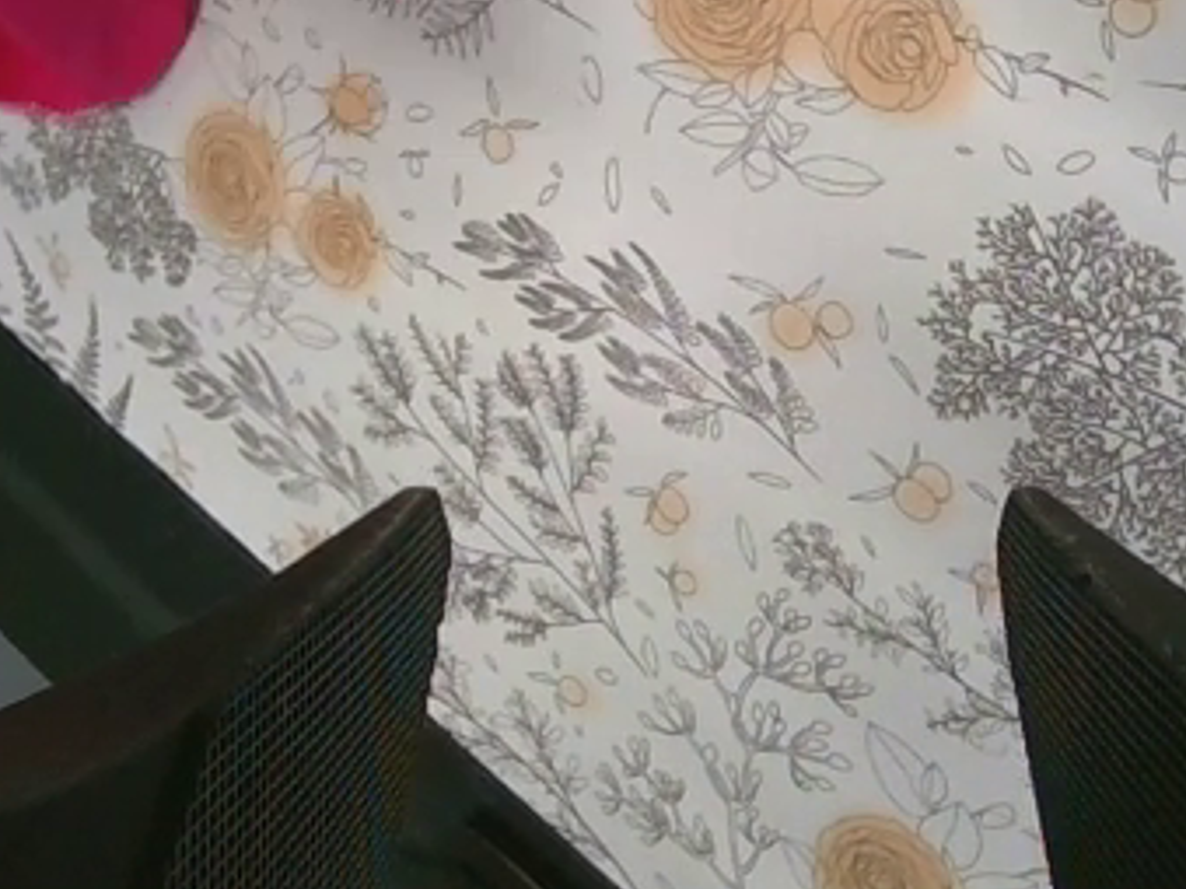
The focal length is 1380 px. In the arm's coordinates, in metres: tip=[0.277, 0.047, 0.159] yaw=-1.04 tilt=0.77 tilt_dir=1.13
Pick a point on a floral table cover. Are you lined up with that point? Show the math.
Floral table cover: pixel (897, 1)
Spot straight below the gripper: (1087, 272)
Error right in the picture ≈ -0.042 m
Error up in the picture ≈ 0.053 m
Picture right, in the arm's axes = (cos(yaw), sin(yaw)) = (cos(-1.04), sin(-1.04)) = (0.506, -0.862)
Picture up, in the arm's axes = (-sin(yaw), cos(yaw)) = (0.862, 0.506)
Move = error right × picture right + error up × picture up = -0.042 × (0.506, -0.862) + 0.053 × (0.862, 0.506) = (0.024, 0.063) m
Target = tip + move = (0.277, 0.047) + (0.024, 0.063) = (0.301, 0.110) m
Distance to move = √(0.024² + 0.063²) = 0.067 m
Lined up (within 0.02 m)? 0.067 ≥ 0.02, so no
